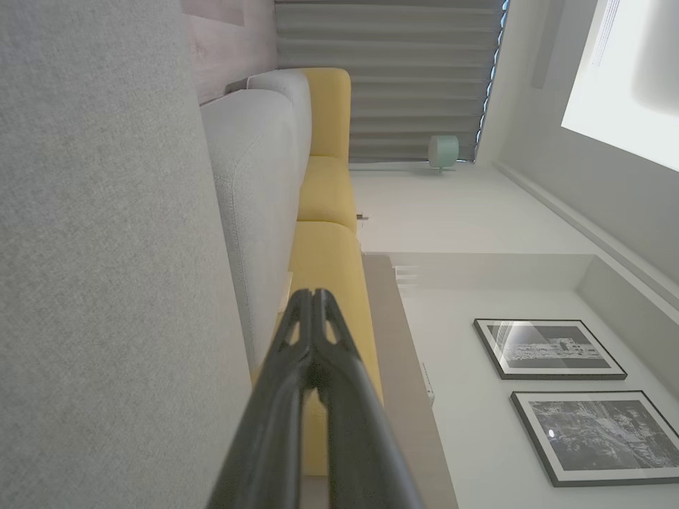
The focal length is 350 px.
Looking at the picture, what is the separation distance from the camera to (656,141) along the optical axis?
2193 millimetres

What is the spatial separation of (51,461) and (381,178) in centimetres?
344.0

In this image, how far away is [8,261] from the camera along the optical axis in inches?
4.82

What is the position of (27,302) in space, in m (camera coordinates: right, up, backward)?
(-0.131, -0.020, -0.131)

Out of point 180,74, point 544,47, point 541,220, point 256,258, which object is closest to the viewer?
point 180,74

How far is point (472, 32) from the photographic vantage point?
334.1 centimetres

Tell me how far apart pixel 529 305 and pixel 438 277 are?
57.2 cm

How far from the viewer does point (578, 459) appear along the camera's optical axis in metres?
1.331

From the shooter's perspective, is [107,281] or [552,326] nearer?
[107,281]

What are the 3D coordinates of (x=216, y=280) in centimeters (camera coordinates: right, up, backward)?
(-13.6, -2.9, -37.2)

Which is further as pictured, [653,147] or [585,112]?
[585,112]

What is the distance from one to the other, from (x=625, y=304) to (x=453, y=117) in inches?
96.94

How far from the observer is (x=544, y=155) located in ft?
10.469

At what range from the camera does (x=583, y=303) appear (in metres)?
2.274

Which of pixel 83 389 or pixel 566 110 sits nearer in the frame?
pixel 83 389

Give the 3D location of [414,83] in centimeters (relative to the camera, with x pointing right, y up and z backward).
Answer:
(72.9, 169.5, -353.5)

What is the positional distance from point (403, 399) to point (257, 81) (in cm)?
154.9

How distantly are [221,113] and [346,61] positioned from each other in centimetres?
292.1

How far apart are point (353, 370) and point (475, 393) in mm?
1774

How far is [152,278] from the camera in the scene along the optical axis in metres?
0.229

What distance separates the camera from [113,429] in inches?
7.27

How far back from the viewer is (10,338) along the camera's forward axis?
4.83 inches

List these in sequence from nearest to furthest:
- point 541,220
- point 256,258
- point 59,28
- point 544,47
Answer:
1. point 59,28
2. point 256,258
3. point 541,220
4. point 544,47
